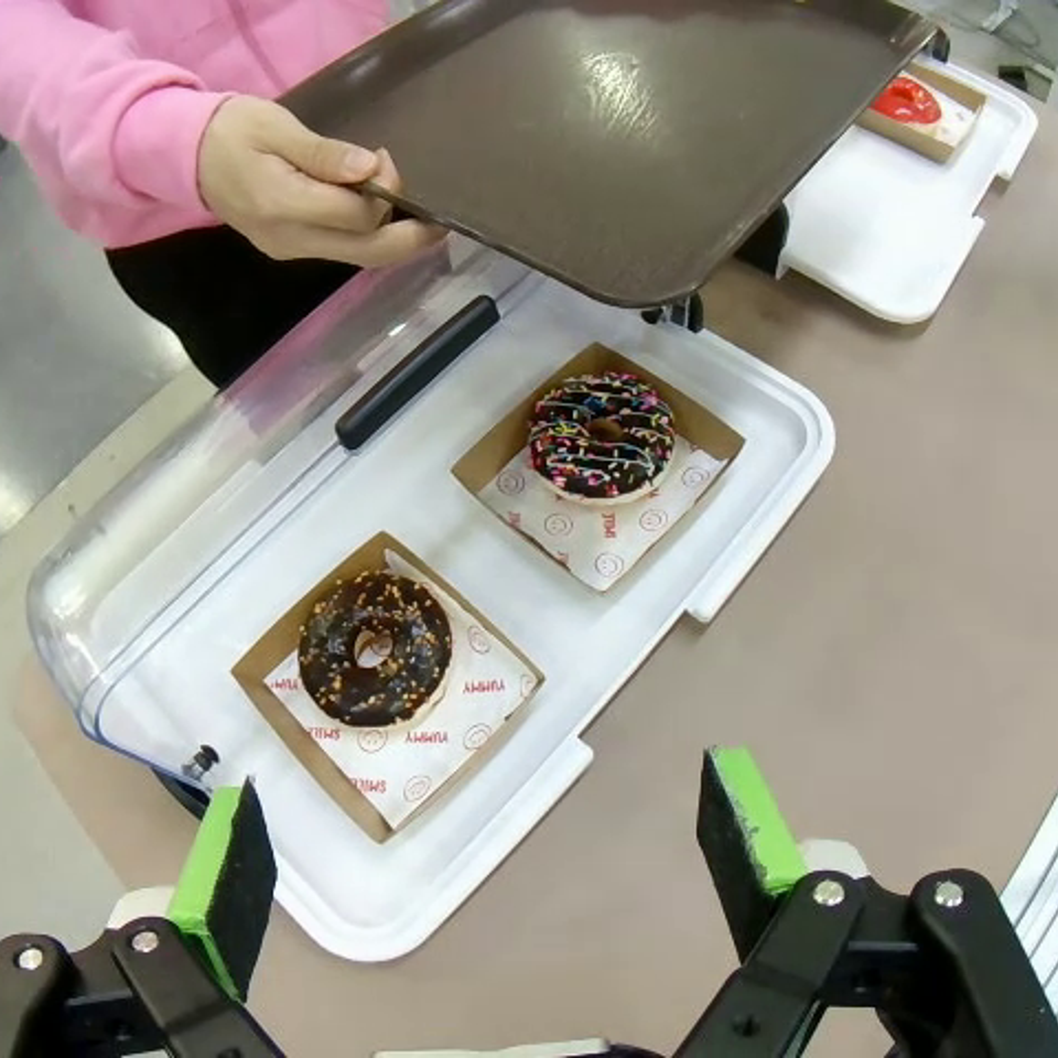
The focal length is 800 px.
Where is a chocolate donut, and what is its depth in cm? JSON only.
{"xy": [380, 607], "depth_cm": 46.7}
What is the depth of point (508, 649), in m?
0.460
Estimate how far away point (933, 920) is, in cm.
8.0
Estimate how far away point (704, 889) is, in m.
0.400
